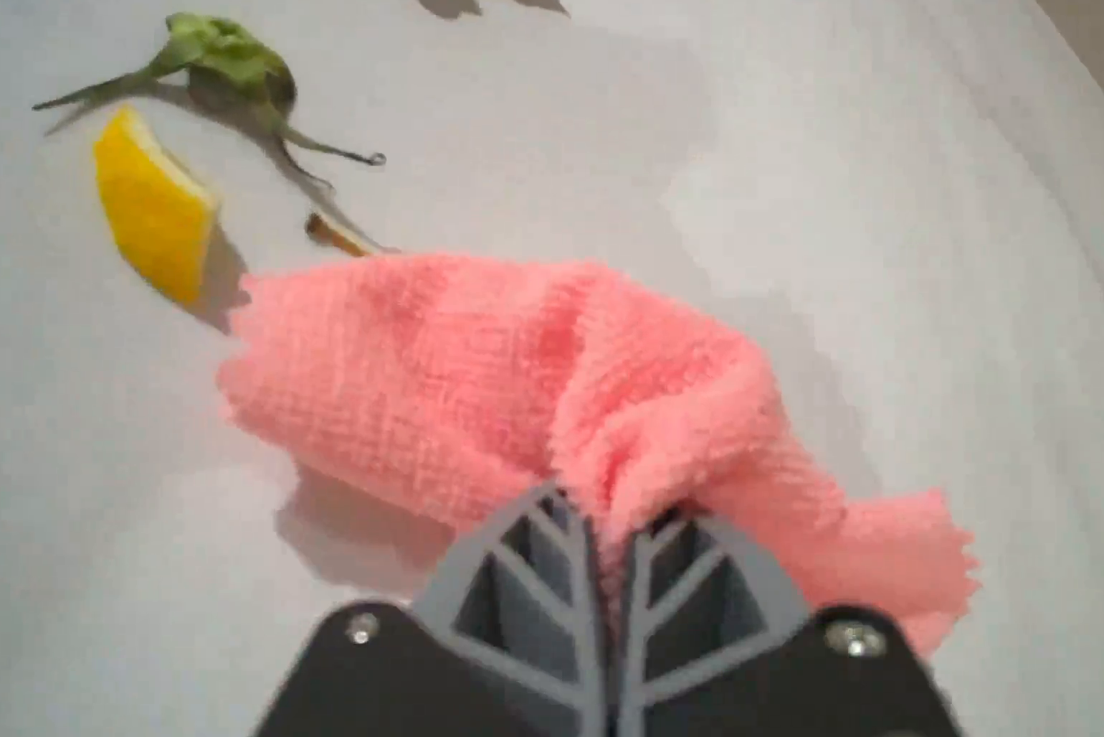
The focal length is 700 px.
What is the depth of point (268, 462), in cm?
10.7
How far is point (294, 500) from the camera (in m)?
0.11
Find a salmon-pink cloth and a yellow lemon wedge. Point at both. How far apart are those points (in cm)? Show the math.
Salmon-pink cloth: at (442, 383), depth ≈ 11.5 cm
Yellow lemon wedge: at (162, 215), depth ≈ 10.7 cm
Offset in the image plane ≈ 5.2 cm
Depth offset = 11.5 - 10.7 = 0.8 cm
Distance = √(offset in the image plane² + depth offset²) = √(5.2² + 0.8²) = 5.3 cm
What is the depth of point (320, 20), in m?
0.15
